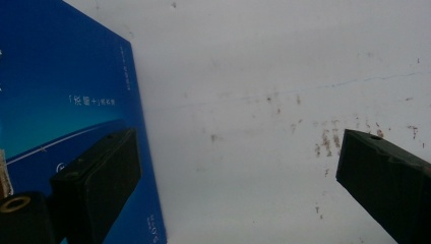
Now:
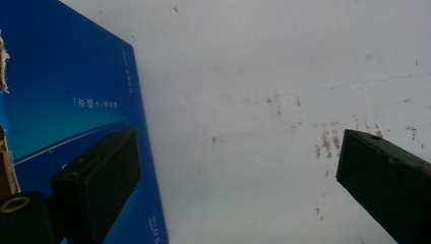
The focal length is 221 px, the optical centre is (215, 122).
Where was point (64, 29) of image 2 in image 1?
[59, 25]
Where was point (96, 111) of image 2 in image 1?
[92, 109]
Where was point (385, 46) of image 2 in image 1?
[387, 43]
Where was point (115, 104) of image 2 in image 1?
[112, 101]
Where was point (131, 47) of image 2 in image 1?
[129, 43]
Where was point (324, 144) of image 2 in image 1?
[324, 143]
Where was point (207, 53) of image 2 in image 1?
[207, 50]
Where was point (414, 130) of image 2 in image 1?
[415, 129]
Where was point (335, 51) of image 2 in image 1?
[336, 48]
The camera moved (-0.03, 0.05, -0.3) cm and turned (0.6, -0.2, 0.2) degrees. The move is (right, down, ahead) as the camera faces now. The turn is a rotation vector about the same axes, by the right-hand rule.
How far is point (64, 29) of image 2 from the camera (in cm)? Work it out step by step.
In image 1: (59, 25)
Lens distortion: small
Without the rotation = (59, 25) rotated by (-0.6, 0.2, -0.2) degrees = (61, 29)
Parallax in x = 61 - 64 = -3 px, too small to triangulate
Depth: about 15.4 cm
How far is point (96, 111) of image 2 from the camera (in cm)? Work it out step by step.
In image 1: (92, 109)
Lens distortion: small
Without the rotation = (92, 109) rotated by (-0.6, 0.2, -0.2) degrees = (93, 112)
Parallax in x = 93 - 96 = -3 px, too small to triangulate
Depth: about 17.5 cm
